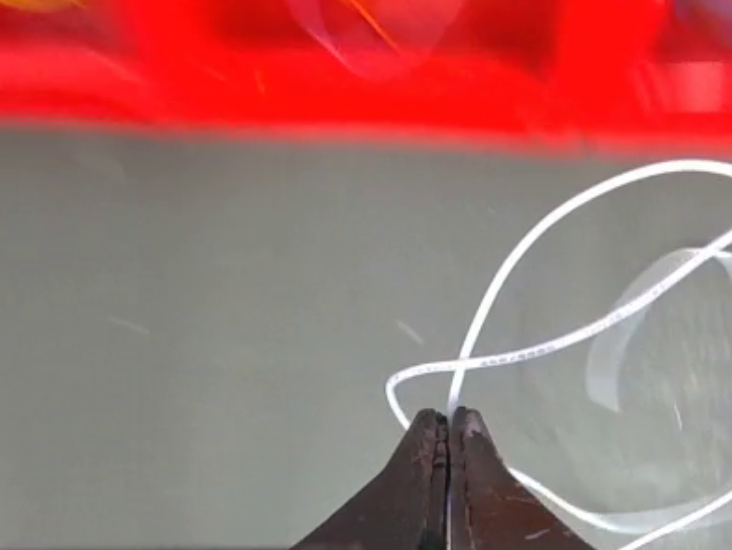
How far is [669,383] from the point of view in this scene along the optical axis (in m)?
0.27

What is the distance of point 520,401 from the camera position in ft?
0.89

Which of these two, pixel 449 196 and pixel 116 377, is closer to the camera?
pixel 449 196

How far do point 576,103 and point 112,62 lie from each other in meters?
0.14

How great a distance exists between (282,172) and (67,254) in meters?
0.09

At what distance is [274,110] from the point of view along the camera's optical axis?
0.23m

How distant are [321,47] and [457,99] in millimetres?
43

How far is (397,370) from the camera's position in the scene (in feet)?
0.90

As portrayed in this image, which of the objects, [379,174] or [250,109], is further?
[379,174]

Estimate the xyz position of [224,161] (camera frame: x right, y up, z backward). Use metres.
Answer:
(-0.050, 0.041, -0.274)

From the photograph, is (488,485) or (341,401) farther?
(341,401)

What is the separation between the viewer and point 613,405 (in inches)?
10.55

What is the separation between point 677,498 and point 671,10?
7.09 inches

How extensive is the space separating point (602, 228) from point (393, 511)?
197 mm

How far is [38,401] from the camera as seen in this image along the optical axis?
29.1 centimetres

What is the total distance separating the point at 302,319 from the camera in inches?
10.91

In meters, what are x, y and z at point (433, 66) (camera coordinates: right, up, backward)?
(0.020, 0.061, -0.219)

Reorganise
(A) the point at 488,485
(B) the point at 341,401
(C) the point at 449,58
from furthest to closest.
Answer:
(B) the point at 341,401, (C) the point at 449,58, (A) the point at 488,485

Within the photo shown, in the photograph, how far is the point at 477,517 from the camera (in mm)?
86

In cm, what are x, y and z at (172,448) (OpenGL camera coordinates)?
(-7.5, -6.8, -28.8)

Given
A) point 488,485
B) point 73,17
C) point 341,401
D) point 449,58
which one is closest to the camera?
point 488,485

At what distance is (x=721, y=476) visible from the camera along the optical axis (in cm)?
26.6

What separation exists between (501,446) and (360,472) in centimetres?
5.6
